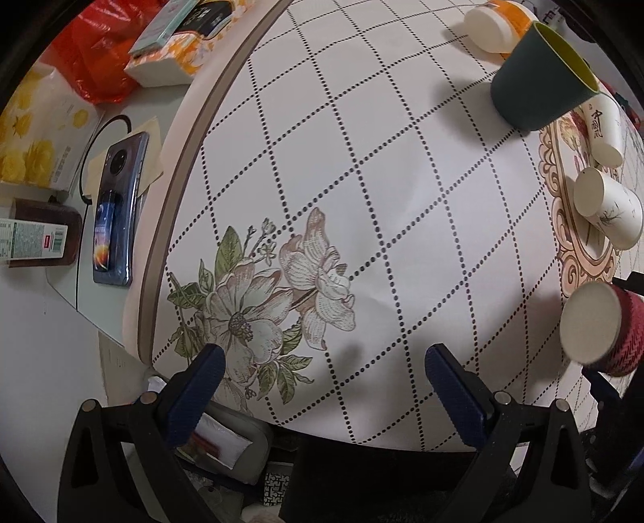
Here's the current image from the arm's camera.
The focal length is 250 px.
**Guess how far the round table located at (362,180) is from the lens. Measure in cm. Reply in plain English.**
The camera is separated from the round table located at (362,180) by 16.4 cm.

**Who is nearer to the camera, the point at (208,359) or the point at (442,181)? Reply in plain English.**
Looking at the point at (208,359) and the point at (442,181), the camera sits closer to the point at (208,359).

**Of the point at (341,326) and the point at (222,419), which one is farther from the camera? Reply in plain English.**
Comparing how far the point at (222,419) and the point at (341,326) are from the camera, the farther is the point at (222,419).

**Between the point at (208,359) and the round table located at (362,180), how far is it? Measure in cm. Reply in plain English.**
A straight line from the round table located at (362,180) to the point at (208,359) would be 14.5 cm long.

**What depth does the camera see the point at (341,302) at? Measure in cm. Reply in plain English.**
The point at (341,302) sits 16.9 cm from the camera.

